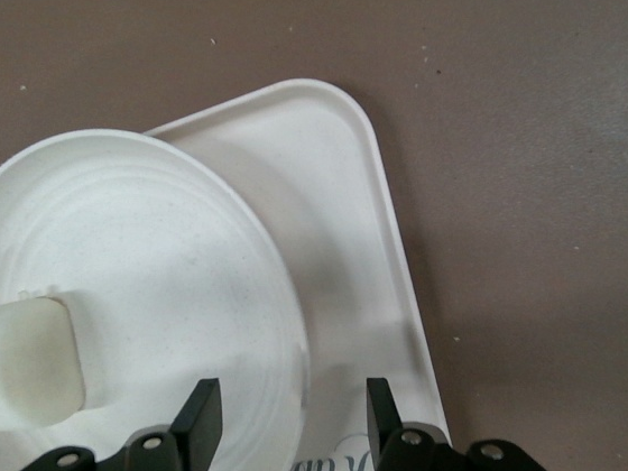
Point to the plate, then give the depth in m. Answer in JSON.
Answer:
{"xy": [127, 261], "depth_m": 0.212}

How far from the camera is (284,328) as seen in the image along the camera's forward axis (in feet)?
0.631

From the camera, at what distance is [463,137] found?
177mm

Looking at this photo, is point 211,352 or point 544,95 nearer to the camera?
point 544,95

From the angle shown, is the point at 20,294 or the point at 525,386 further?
the point at 20,294

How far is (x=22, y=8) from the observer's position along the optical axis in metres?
0.231

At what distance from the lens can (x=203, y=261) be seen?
0.662 ft

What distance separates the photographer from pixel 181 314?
207mm

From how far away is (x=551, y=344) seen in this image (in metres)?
0.172

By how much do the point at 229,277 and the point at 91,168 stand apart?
0.081 meters

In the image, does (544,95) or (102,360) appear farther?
(102,360)

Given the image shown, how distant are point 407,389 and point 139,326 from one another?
131 millimetres

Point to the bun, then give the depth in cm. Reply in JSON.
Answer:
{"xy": [22, 357], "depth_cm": 19.7}

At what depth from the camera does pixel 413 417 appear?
182mm

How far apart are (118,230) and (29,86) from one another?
3.86 inches

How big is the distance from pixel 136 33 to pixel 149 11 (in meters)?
0.012

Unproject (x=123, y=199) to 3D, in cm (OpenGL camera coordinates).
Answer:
(-8.9, 1.7, -20.5)

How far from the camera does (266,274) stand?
0.194 meters

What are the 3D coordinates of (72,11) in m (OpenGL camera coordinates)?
(-0.124, 0.115, -0.224)
